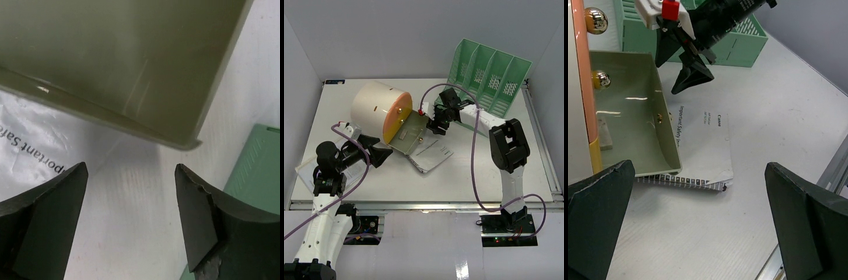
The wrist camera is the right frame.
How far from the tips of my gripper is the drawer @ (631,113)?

0.308 m

